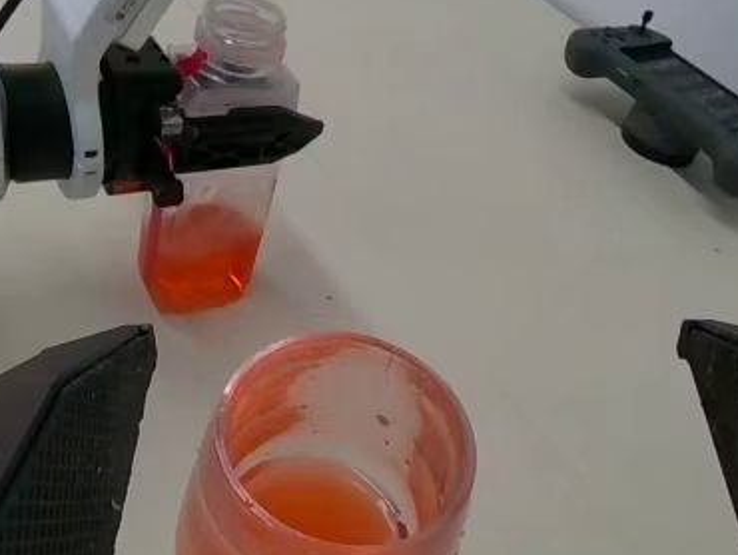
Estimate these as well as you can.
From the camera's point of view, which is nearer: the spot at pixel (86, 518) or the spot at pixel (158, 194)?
The nearer one is the spot at pixel (86, 518).
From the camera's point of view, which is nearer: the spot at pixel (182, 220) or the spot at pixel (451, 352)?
The nearer one is the spot at pixel (182, 220).
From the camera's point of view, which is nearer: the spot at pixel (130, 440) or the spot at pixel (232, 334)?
The nearer one is the spot at pixel (130, 440).
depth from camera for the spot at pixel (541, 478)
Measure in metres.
About 0.382 meters.
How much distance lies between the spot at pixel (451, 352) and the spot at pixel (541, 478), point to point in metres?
About 0.083 meters apart.
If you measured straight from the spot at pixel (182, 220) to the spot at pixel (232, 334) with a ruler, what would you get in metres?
The distance is about 0.067 meters.
